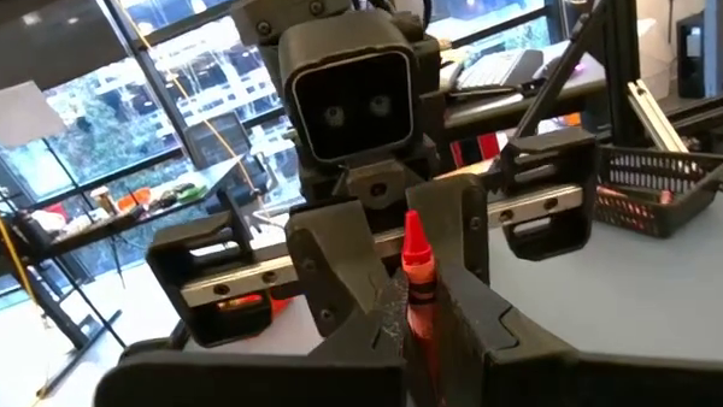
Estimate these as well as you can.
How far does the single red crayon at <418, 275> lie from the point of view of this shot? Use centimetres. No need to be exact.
9 cm
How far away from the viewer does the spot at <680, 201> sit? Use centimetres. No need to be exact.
40 cm
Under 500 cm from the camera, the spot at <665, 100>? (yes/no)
yes
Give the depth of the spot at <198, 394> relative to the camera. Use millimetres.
35 mm
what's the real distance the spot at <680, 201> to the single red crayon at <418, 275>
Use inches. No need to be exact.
18 in
